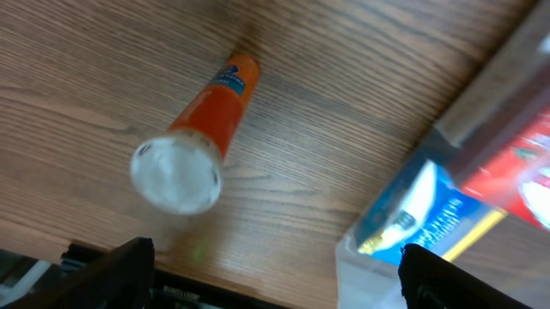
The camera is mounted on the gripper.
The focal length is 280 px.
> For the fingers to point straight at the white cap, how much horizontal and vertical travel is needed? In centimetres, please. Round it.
left 4; up 3
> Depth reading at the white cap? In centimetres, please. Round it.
10
